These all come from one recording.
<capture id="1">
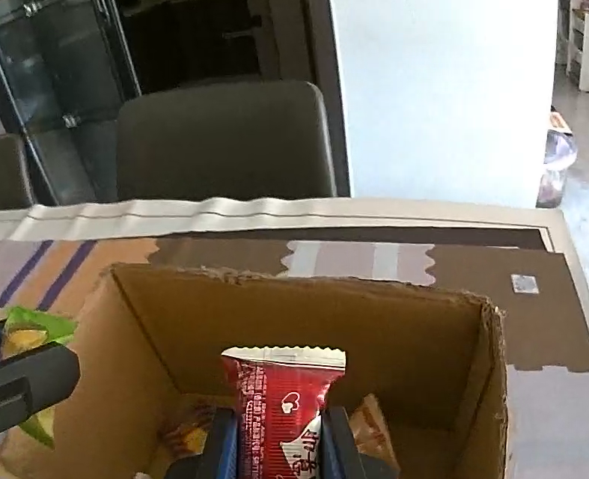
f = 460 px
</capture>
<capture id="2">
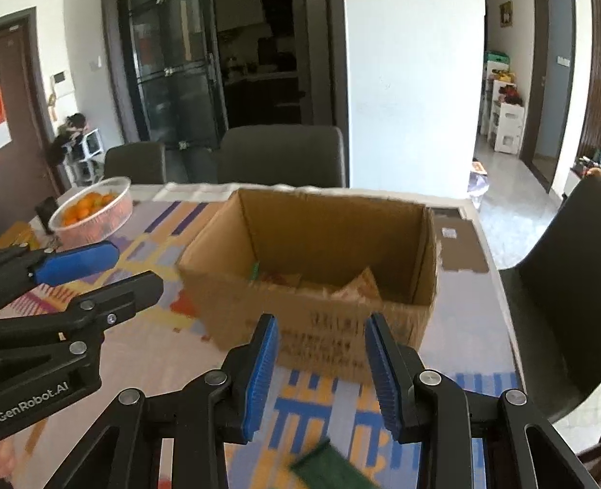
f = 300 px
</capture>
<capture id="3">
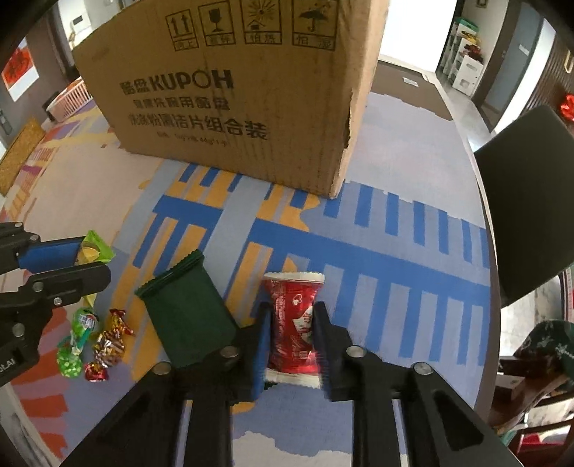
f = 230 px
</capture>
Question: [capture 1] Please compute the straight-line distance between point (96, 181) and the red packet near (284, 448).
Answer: 201.5 cm

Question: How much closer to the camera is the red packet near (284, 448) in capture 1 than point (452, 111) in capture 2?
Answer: 99.6 cm

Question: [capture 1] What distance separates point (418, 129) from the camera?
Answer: 127.8 cm

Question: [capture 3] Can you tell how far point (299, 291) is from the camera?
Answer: 11.2 cm

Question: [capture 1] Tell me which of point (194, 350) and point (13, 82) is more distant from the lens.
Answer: Point (13, 82)

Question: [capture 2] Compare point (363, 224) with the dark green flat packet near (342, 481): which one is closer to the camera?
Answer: The dark green flat packet near (342, 481)

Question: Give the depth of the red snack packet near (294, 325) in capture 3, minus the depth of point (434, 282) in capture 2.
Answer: -10.8 cm

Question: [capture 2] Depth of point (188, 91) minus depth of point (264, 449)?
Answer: 129.8 cm

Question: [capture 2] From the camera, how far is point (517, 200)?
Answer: 194.5 cm

